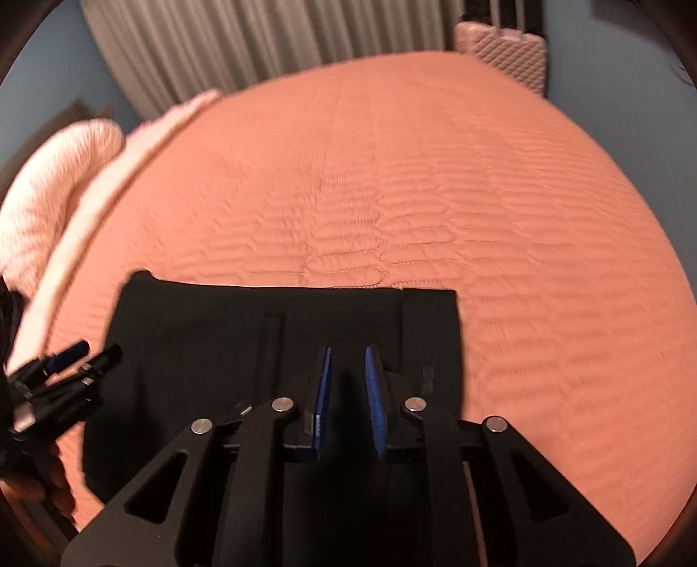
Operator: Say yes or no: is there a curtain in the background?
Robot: Yes, there is.
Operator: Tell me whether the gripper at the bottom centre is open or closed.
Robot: Open, with a narrow gap.
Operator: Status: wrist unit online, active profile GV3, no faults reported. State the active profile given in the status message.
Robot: GV3
Operator: I'd like the distance from the camera to the pants at [217, 340].
Robot: 7.3 inches.
Operator: Distance of the spot at [438, 433] relative to the pants at [217, 340]?
Robot: 6.9 inches.
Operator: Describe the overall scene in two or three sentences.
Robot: A gripper with dark jaws and blue inner pads is held over a piece of black fabric lying on a bed with a quilted pink-orange cover. A second gripper is partly visible at the left, near a fluffy pale pillow. In the background are a grey curtain, blue-grey walls and a pink quilted suitcase.
